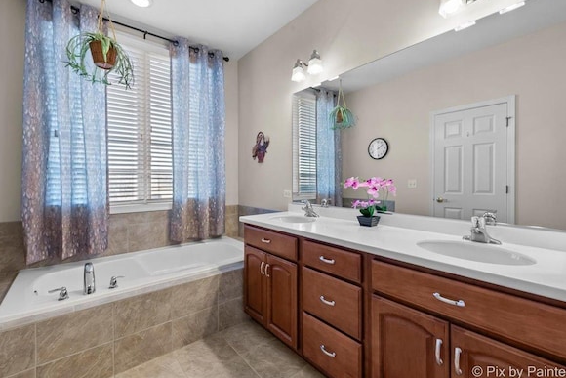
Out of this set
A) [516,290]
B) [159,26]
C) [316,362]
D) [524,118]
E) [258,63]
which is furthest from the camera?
[258,63]

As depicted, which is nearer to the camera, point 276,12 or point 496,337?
point 496,337

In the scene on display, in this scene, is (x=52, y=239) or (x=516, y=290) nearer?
(x=516, y=290)

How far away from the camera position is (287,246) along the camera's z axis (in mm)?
1690

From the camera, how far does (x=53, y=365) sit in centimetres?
139

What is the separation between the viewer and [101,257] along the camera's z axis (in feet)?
7.45

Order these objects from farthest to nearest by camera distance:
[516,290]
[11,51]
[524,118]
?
[11,51] → [524,118] → [516,290]

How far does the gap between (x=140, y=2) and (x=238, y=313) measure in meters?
2.74

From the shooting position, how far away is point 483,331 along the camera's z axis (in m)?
0.91

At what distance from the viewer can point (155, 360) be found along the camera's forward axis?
172 centimetres

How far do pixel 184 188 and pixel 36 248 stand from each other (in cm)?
122

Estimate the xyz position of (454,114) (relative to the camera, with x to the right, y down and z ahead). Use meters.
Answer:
(0.92, -0.40, 1.41)

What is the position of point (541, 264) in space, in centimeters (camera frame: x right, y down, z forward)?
(94, 27, 98)

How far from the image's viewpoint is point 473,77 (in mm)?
1337

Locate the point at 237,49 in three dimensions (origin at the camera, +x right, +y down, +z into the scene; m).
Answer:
(-0.53, -1.61, 2.88)

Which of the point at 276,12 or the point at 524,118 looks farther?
the point at 276,12

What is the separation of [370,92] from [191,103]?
1.85m

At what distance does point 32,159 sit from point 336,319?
94.3 inches

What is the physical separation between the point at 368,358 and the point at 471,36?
5.61 feet

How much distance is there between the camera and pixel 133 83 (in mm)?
2370

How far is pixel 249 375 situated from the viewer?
161 centimetres

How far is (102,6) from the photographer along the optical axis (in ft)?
6.28

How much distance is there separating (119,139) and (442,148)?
2607 millimetres
